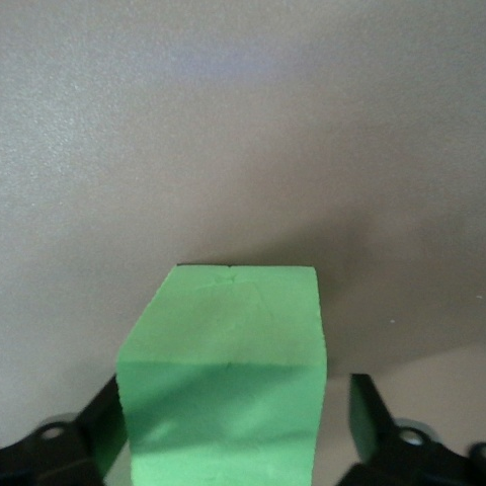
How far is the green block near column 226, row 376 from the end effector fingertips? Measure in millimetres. 65 mm
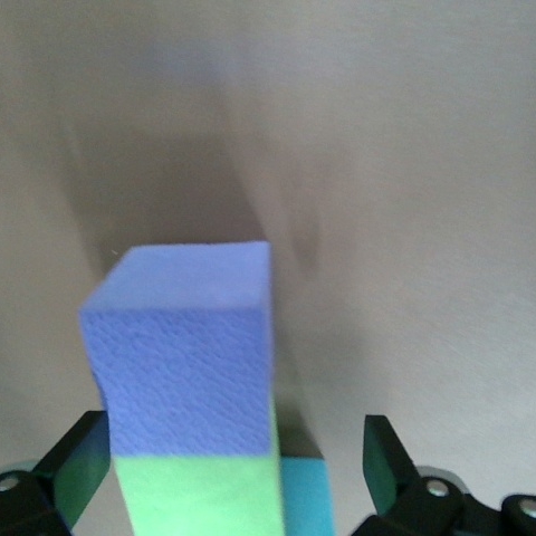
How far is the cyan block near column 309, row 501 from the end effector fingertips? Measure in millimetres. 96 mm
